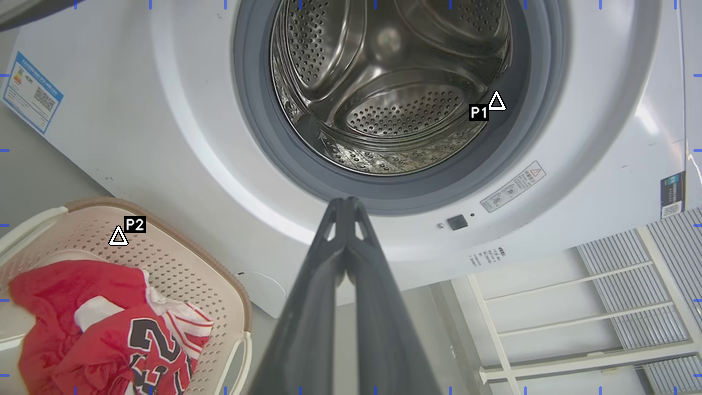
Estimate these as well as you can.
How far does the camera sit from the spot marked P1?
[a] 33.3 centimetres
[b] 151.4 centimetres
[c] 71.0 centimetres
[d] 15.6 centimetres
[a]
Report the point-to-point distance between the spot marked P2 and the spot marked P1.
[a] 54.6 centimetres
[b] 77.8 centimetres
[a]
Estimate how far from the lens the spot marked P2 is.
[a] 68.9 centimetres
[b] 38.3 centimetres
[b]
